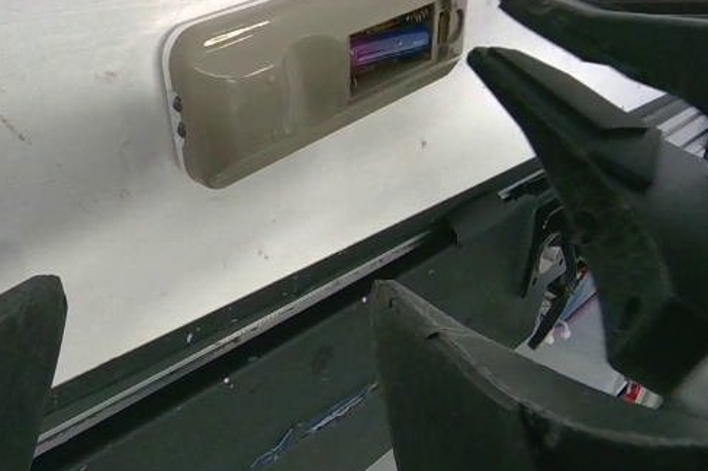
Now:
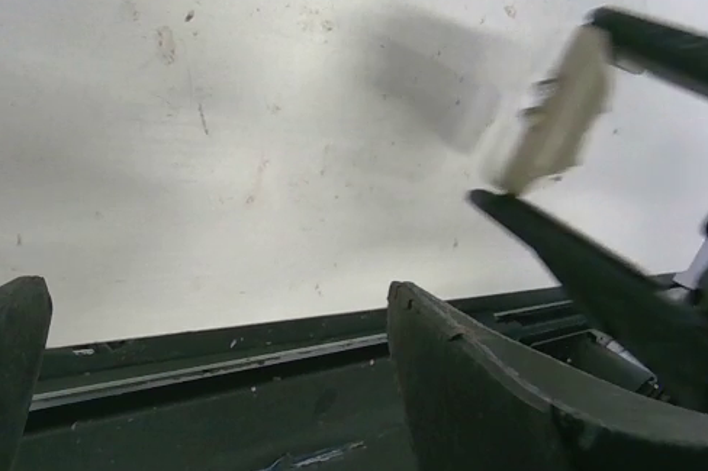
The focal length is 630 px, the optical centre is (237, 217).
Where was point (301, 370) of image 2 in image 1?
[279, 339]
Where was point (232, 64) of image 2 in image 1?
[17, 42]
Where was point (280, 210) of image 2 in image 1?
[173, 190]
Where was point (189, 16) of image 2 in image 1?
out of view
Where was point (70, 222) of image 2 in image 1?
out of view
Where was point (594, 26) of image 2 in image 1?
moved
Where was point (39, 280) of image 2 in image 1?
on the gripper
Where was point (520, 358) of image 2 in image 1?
on the gripper
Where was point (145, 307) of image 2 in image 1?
hidden
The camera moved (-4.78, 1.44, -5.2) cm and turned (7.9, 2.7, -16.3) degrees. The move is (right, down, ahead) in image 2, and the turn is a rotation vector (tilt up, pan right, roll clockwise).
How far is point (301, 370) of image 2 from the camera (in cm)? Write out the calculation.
Same point in image 1: (279, 339)
Lens distortion: small
With the camera's turn undone = (279, 339) rotated by (-7.9, -2.7, 16.3) degrees = (201, 434)
Disparity in x = 201 - 301 = -100 px
Pixels from centre = 201 - 237 = -36 px
Depth = (focal length * move right - pixels from centre * move ahead) / disparity = (630 * (-4.78) - (-36) * (-5.2)) / (-100) = (-3011.4 - 187.2) / (-100) = -3198.6 / (-100) = 32.0 cm
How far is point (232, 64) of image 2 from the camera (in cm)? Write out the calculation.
Same point in image 1: (17, 42)
Lens distortion: small
With the camera's turn undone = (17, 42) rotated by (-7.9, -2.7, 16.3) degrees = (37, 72)
Disparity in x = 37 - 232 = -195 px
Pixels from centre = 37 - 237 = -200 px
Depth = (focal length * move right - pixels from centre * move ahead) / disparity = (630 * (-4.78) - (-200) * (-5.2)) / (-195) = (-3011.4 - 1040) / (-195) = -4051.4 / (-195) = 20.8 cm
